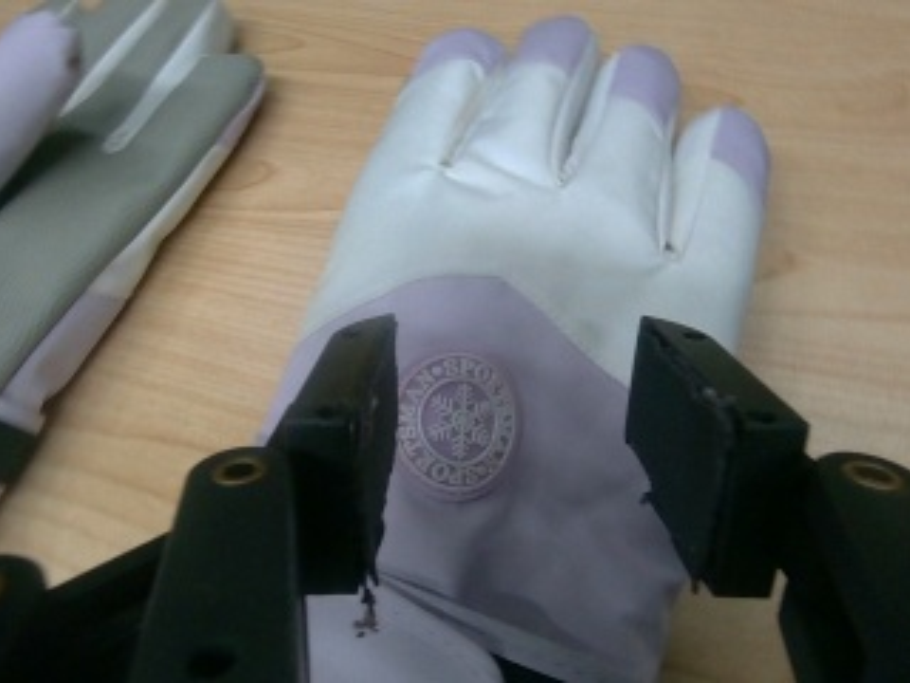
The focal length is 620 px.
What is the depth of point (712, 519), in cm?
7.3
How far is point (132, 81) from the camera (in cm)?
21.3
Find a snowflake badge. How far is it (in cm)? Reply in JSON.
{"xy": [456, 431], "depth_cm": 12.7}
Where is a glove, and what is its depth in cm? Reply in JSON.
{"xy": [536, 229], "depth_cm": 15.5}
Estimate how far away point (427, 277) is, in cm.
15.0
